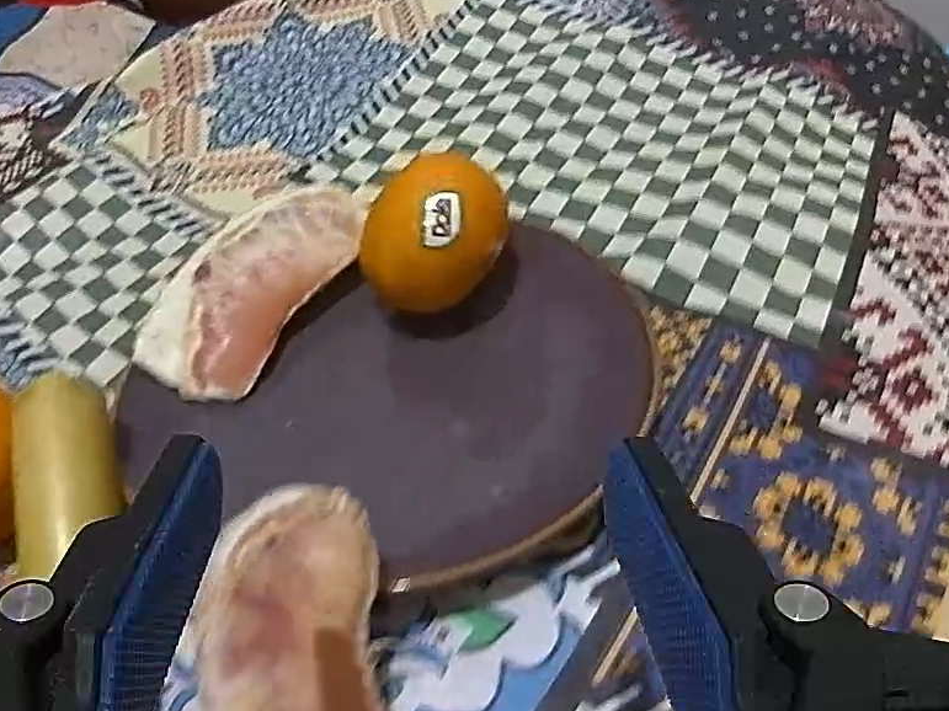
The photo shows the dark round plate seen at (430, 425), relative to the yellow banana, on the right.
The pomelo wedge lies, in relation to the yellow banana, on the right side of it in the image.
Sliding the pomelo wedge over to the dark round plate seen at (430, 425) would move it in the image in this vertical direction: down.
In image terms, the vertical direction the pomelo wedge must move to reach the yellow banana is down.
